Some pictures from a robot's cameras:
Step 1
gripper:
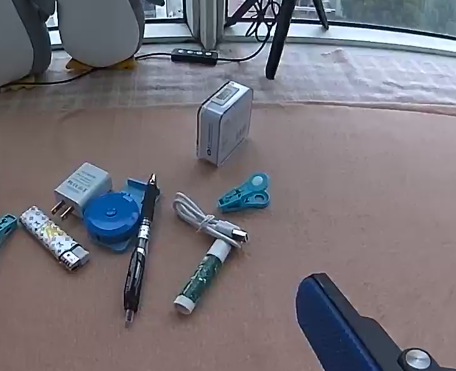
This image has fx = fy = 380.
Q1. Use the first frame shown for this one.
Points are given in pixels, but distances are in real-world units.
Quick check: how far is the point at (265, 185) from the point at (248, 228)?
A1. 4.2 cm

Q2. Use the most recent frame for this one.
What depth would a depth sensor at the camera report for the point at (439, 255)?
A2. 34.8 cm

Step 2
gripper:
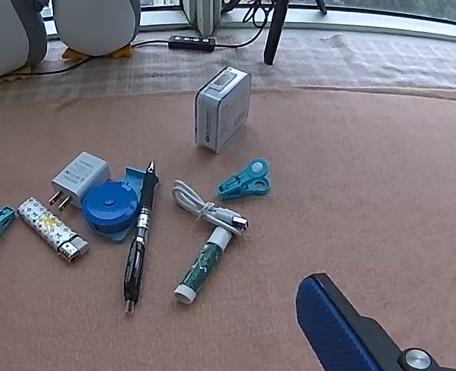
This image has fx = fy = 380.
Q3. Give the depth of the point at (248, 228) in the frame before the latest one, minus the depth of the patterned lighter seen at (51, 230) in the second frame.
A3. 4.7 cm

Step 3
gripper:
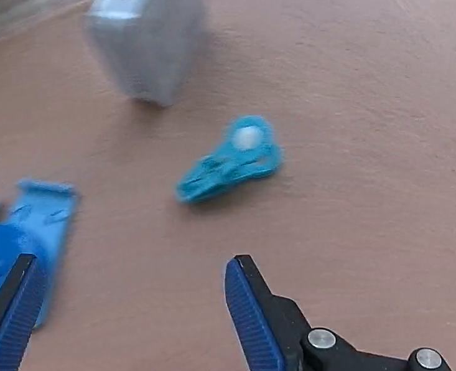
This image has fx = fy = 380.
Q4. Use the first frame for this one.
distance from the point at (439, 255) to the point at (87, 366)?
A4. 33.9 cm

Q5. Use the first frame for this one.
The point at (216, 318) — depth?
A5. 29.1 cm

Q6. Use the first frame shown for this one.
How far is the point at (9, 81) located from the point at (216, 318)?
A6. 43.4 cm

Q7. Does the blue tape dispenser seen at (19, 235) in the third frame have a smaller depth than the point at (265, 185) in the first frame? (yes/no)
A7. yes

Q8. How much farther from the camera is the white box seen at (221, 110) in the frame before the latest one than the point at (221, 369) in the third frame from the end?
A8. 9.6 cm

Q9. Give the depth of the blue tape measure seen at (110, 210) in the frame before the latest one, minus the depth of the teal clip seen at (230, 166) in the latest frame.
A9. 14.7 cm

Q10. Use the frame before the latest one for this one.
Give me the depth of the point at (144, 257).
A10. 30.3 cm

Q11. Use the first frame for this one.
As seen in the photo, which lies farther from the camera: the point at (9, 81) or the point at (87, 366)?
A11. the point at (9, 81)

